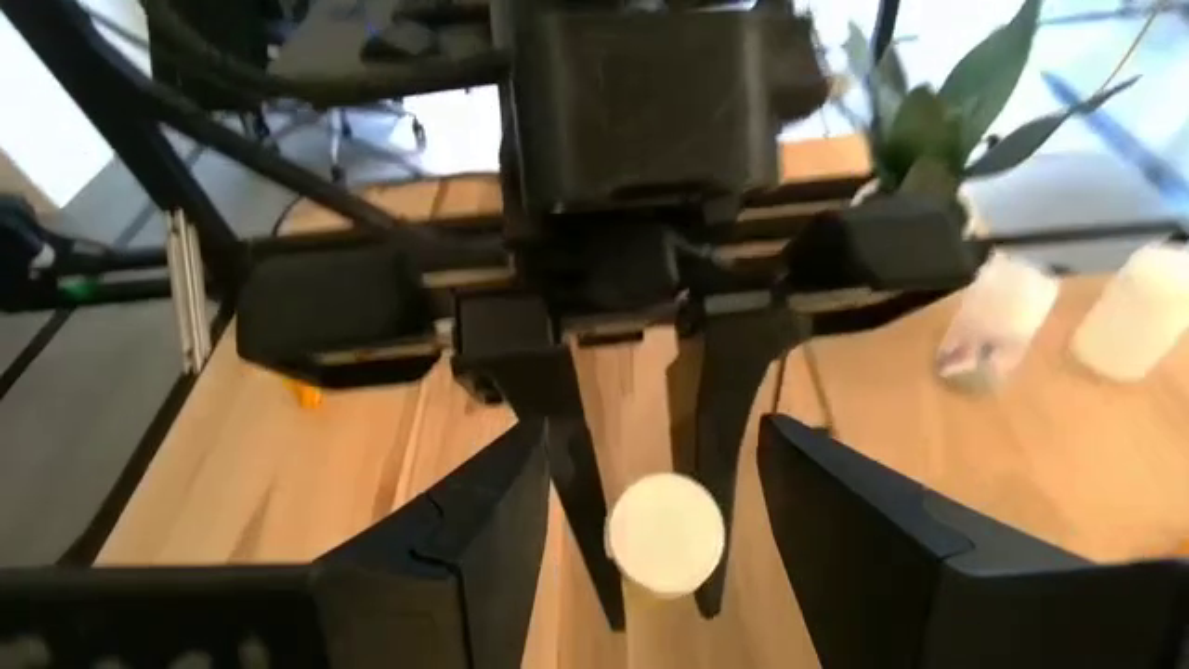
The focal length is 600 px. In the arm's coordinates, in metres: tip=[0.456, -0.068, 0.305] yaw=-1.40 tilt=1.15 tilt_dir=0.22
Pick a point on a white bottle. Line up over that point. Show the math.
White bottle: pixel (1134, 326)
Spot straight below the gripper: (670, 531)
Error right in the picture ≈ 0.216 m
Error up in the picture ≈ 0.130 m
Picture right, in the arm's axes = (cos(yaw), sin(yaw)) = (cos(-1.40), sin(-1.40)) = (0.170, -0.985)
Picture up, in the arm's axes = (-sin(yaw), cos(yaw)) = (0.985, 0.170)
Move = error right * picture right + error up * picture up = 0.216 * (0.170, -0.985) + 0.130 * (0.985, 0.170) = (0.165, -0.191) m
New position = tip + move = (0.456, -0.068) + (0.165, -0.191) = (0.621, -0.259) m
Distance to move = sqrt(0.165^2 + (-0.191)^2) = 0.252 m
Lined up already (within 0.02 m)? 0.252 >= 0.02, so no
